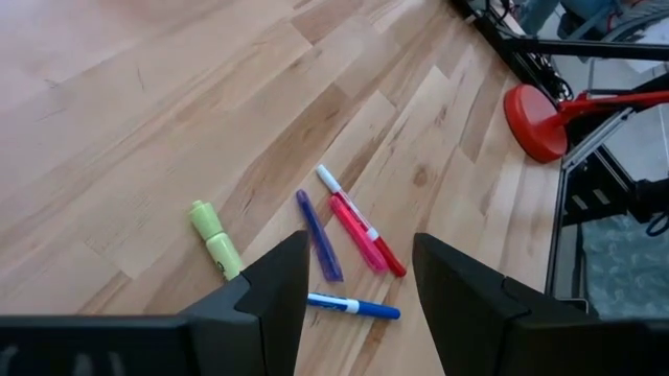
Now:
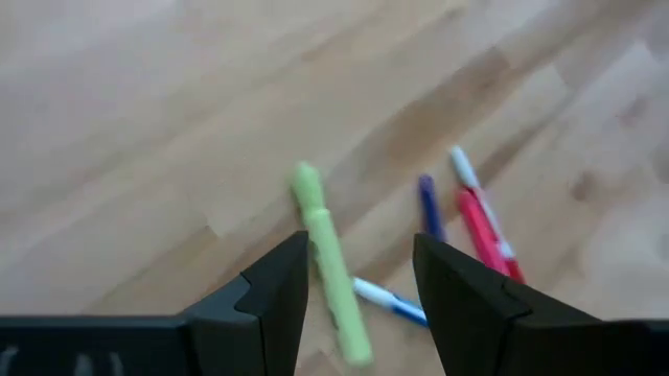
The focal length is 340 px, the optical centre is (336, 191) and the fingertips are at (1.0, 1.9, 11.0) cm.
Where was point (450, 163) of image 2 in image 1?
[317, 178]
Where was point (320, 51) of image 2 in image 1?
[192, 109]
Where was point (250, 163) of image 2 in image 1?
[150, 211]
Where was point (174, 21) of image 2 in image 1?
[51, 103]
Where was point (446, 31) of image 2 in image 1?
[293, 78]
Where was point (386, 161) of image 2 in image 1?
[266, 186]
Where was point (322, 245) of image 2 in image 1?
[226, 263]
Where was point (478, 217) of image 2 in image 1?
[349, 214]
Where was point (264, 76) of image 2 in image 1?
[147, 137]
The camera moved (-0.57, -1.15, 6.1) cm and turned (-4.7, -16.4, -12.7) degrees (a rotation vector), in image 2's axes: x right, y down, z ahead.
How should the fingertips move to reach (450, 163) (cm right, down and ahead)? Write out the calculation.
In image 1: (317, 178)
Lens distortion: small
Corrected for the turn = (317, 178) rotated by (4.7, 16.4, 12.7) degrees = (422, 156)
Disparity in x = 422 - 450 = -28 px
Pixels from centre = 422 - 336 = 86 px
Depth = (focal length × move right - pixels from centre × move ahead) / disparity = (340 × (-0.57) - 86 × 6.1) / (-28) = (-193.8 - 524.6) / (-28) = -718.4 / (-28) = 25.7 cm
Right of the camera = (x - centre x) × depth / focal length = (450 - 336) × 25.7 / 340 = 8.6 cm
Down from the camera = (y - centre y) × depth / focal length = (163 - 191) × 25.7 / 340 = -2.1 cm
Offset = (right, down, depth) - fingertips = (8.6, -2.1, 25.7) - (1.0, 1.9, 11.0) = (7.6, -4.0, 14.7) cm
Between the fingers? no
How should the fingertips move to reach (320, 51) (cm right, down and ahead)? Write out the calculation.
In image 1: (192, 109)
Lens distortion: small
Corrected for the turn = (192, 109) rotated by (4.7, 16.4, 12.7) degrees = (317, 67)
Disparity in y = 67 - 51 = 16 px
Pixels from centre = 67 - 191 = -124 px
Depth = (focal length × move down - pixels from centre × move ahead) / disparity = (340 × (-1.15) - (-124) × 6.1) / 16 = (-391 - (-756.4)) / 16 = 365.4 / 16 = 22.8 cm
Right of the camera = (x - centre x) × depth / focal length = (320 - 336) × 22.8 / 340 = -1.1 cm
Down from the camera = (y - centre y) × depth / focal length = (51 - 191) × 22.8 / 340 = -9.4 cm
Offset = (right, down, depth) - fingertips = (-1.1, -9.4, 22.8) - (1.0, 1.9, 11.0) = (-2.1, -11.3, 11.8) cm
Between the fingers? no
